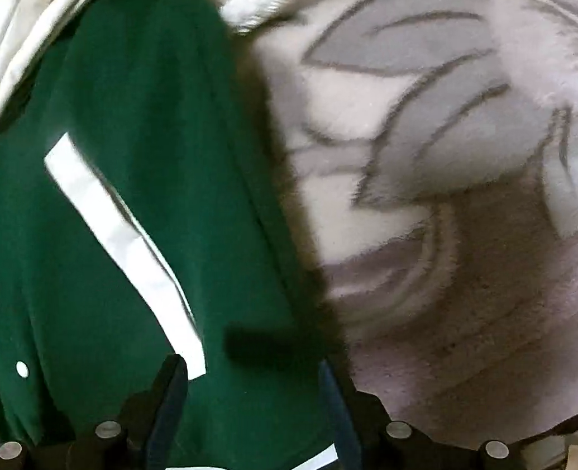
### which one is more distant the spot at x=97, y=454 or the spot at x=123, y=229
The spot at x=123, y=229

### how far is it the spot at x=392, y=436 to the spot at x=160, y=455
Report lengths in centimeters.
5.9 cm

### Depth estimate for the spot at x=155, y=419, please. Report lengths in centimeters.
7.5 cm

